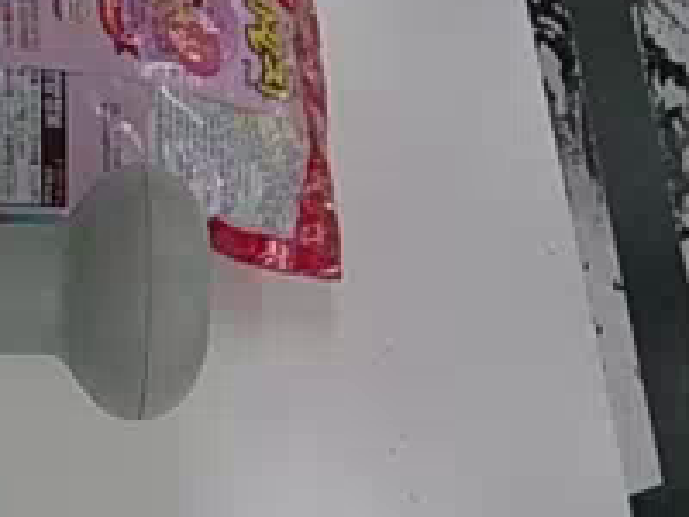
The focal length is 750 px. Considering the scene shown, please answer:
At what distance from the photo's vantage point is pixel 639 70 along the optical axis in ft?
7.79

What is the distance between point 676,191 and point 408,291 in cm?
209.5

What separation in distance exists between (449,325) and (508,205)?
116 mm

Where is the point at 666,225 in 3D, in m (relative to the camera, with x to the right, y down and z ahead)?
(0.882, -0.089, 2.296)

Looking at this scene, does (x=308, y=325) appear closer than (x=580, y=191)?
Yes

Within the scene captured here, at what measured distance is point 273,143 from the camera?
36.0 centimetres

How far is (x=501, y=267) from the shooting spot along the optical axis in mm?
555

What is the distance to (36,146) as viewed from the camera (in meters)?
0.28

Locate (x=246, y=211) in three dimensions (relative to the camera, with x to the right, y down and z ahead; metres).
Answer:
(-0.046, -0.021, 0.342)

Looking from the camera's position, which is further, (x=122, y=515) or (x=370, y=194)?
(x=370, y=194)

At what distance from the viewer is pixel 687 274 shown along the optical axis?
231.8cm

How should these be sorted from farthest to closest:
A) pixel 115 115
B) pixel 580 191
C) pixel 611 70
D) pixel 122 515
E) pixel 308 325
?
pixel 611 70 → pixel 580 191 → pixel 308 325 → pixel 122 515 → pixel 115 115

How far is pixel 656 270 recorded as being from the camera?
2.21 metres

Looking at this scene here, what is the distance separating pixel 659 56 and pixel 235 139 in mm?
2407

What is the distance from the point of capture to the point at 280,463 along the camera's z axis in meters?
0.40

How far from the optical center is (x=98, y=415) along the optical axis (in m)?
0.34

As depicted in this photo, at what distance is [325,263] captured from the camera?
1.284ft

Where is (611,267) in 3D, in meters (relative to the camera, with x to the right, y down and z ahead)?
(0.668, 0.024, 2.077)

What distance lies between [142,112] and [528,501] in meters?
0.38

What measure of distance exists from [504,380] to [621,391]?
158.9 centimetres

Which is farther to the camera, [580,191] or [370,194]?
[580,191]

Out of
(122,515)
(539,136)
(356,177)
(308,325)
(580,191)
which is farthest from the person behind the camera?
(580,191)

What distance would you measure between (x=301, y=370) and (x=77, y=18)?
22.4 centimetres
